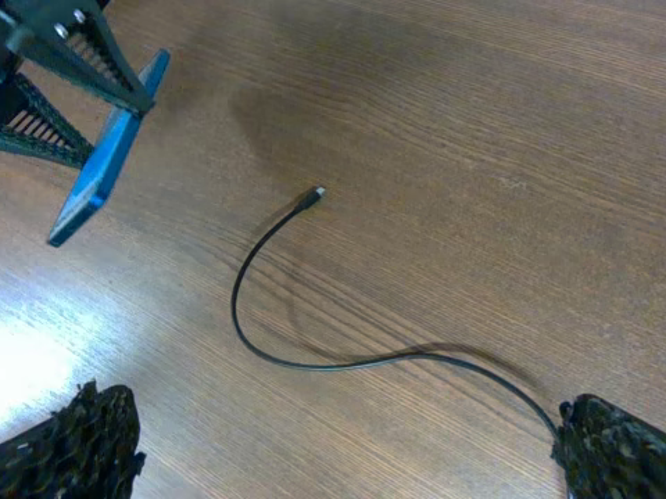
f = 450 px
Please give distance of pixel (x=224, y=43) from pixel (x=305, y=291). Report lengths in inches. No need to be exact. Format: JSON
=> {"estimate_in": 10}
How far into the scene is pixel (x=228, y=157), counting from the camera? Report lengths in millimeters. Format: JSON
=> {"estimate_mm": 429}
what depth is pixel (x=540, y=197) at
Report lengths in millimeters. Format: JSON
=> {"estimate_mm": 345}
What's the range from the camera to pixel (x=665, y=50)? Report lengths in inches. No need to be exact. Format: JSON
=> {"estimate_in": 13}
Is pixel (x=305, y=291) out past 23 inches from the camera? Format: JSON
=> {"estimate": false}
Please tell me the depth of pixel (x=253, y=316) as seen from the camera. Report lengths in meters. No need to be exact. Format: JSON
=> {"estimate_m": 0.40}
